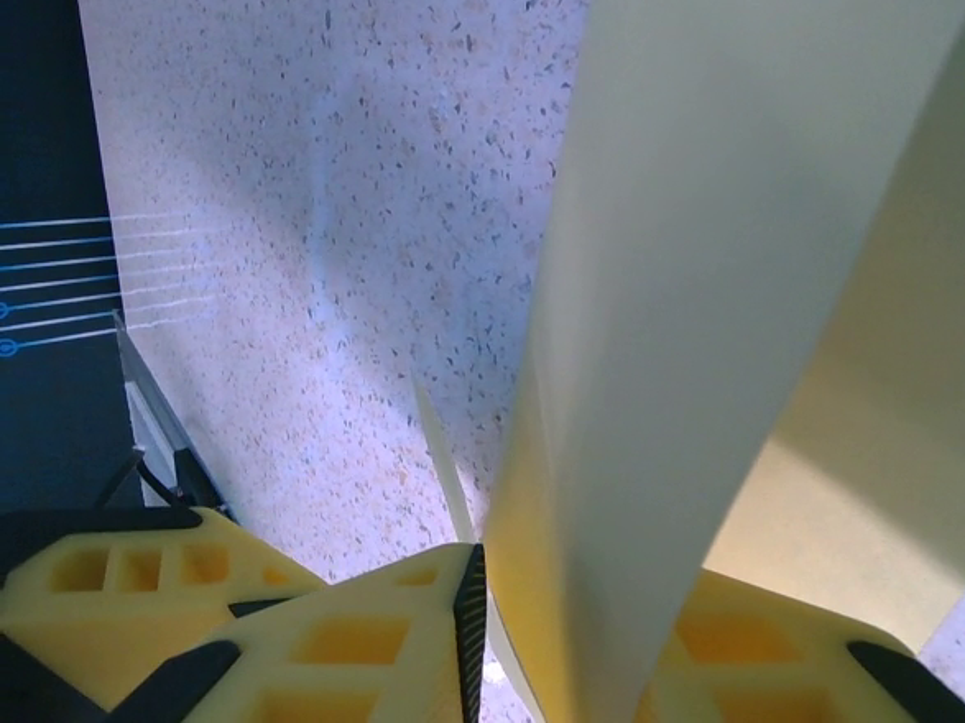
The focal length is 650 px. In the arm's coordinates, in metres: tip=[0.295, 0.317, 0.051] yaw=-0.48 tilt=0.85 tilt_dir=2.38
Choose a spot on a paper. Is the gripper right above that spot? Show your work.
Paper: at (758, 74)
Spot straight below the gripper: (707, 479)
Error right in the image ≈ 0.009 m
Error up in the image ≈ 0.070 m
Image right, in the arm's axes = (cos(yaw), sin(yaw)) = (cos(-0.48), sin(-0.48)) = (0.887, -0.462)
Image up, in the arm's axes = (-sin(yaw), cos(yaw)) = (0.462, 0.887)
Move = error right × image right + error up × image up = 0.009 × (0.887, -0.462) + 0.070 × (0.462, 0.887) = (0.040, 0.058) m
New position = tip + move = (0.295, 0.317) + (0.040, 0.058) = (0.335, 0.375) m
Distance to move = √(0.040² + 0.058²) = 0.070 m
Lined up (within 0.02 m)? 0.070 ≥ 0.02, so no
